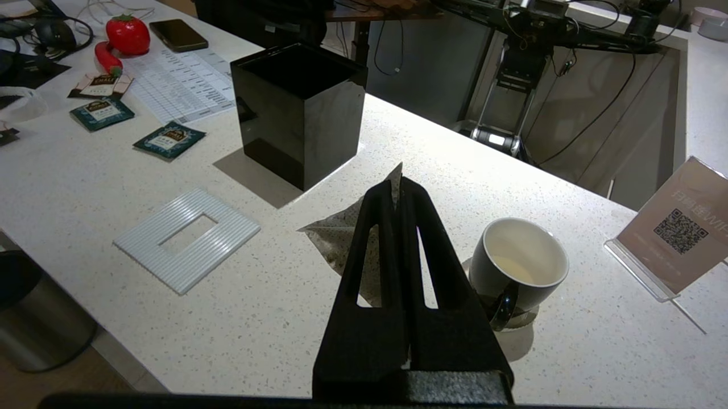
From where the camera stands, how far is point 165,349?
0.371 meters

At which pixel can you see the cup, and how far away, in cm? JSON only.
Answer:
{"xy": [518, 266], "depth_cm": 40.7}

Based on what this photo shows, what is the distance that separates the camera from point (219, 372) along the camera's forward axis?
0.362 m

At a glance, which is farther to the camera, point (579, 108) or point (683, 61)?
point (579, 108)

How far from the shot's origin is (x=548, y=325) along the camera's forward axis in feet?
1.392

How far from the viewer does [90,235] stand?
1.494 feet

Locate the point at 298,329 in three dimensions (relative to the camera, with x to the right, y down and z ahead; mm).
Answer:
(-71, 132, 400)

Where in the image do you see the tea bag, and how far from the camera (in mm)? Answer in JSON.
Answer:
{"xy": [341, 236], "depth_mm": 131}

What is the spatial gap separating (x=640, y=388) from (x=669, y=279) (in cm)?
16.4

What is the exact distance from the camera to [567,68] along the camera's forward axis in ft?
4.104

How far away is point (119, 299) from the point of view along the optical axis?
1.323ft

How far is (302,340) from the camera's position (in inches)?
15.44

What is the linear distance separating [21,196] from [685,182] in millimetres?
846

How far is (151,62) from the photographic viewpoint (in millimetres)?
769

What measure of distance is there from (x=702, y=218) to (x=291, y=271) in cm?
49.3

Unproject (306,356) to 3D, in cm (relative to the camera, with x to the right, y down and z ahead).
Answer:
(-5.9, 15.4, 38.0)

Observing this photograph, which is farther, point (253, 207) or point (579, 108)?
point (579, 108)

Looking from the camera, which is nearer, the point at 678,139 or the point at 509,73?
the point at 678,139

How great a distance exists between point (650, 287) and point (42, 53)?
113.4 centimetres
